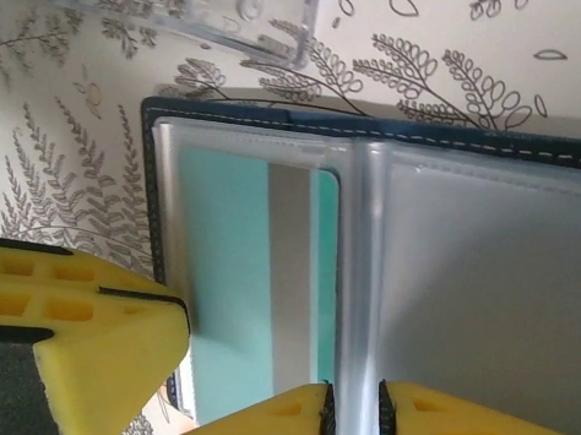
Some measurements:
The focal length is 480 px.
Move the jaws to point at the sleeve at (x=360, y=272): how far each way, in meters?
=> right: 0.001, then up: 0.017
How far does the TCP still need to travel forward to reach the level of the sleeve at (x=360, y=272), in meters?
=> 0.021
